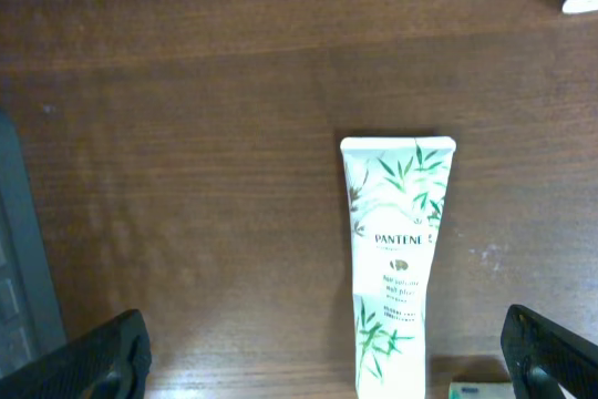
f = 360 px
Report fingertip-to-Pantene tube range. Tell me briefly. 16.1 centimeters away.
